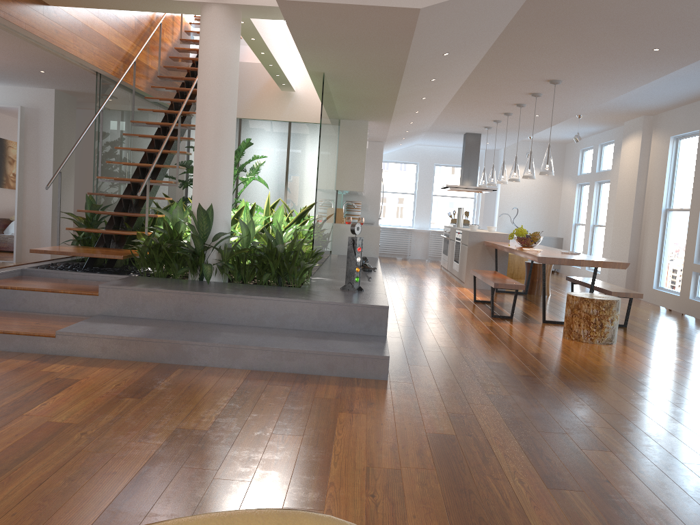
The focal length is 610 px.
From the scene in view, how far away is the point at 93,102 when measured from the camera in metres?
9.12

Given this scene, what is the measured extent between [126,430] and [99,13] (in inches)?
193

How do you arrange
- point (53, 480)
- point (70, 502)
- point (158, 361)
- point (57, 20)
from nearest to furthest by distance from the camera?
point (70, 502) → point (53, 480) → point (158, 361) → point (57, 20)

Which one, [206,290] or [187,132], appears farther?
[187,132]

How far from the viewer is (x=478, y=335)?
17.7ft

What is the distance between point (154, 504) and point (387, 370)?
1921 millimetres

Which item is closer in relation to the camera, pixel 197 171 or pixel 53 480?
pixel 53 480

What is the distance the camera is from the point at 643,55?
5226mm

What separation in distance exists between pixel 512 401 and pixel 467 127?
7.44 m

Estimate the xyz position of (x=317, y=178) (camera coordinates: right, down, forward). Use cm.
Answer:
(-30, -79, 565)

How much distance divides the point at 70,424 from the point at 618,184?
916 centimetres

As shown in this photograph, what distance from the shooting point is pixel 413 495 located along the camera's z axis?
2256 mm

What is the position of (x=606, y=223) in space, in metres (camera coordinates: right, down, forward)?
(4.40, -0.67, 10.40)

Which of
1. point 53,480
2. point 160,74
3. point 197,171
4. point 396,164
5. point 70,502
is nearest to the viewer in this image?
point 70,502

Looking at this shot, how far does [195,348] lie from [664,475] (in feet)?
8.59

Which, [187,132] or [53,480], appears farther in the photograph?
[187,132]

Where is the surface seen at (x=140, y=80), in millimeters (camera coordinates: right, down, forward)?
(-2491, -2166, 7206)

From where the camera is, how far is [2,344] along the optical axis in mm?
3810

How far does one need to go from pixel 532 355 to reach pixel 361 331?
56.3 inches

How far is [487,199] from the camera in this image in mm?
13464

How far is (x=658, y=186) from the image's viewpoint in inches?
340

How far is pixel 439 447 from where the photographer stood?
274 cm

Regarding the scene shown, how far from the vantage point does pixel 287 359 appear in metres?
3.76
